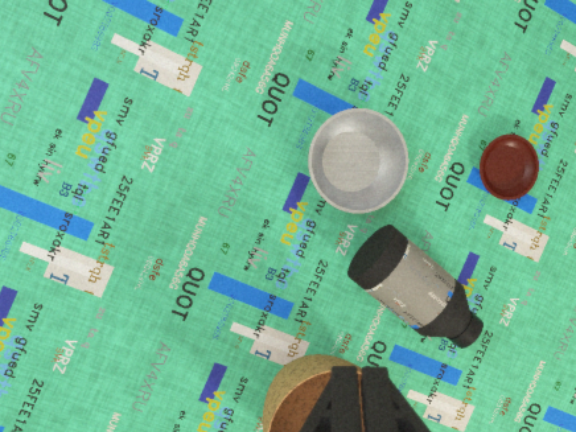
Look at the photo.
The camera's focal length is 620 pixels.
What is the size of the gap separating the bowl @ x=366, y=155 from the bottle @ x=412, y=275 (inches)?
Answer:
Around 0.6 inches
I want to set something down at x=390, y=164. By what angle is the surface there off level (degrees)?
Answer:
Around 51°
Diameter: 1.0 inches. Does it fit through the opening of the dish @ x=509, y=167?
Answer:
Yes
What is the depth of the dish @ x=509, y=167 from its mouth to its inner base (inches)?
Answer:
Around 0.3 inches
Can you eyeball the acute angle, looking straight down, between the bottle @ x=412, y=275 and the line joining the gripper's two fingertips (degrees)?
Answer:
Around 39°
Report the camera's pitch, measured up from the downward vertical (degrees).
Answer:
Around 11°
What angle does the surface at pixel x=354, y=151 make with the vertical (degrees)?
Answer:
Around 90°
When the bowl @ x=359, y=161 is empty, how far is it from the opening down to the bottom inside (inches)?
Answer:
Around 0.9 inches
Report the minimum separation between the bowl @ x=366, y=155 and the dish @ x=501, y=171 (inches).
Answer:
Around 2.9 inches
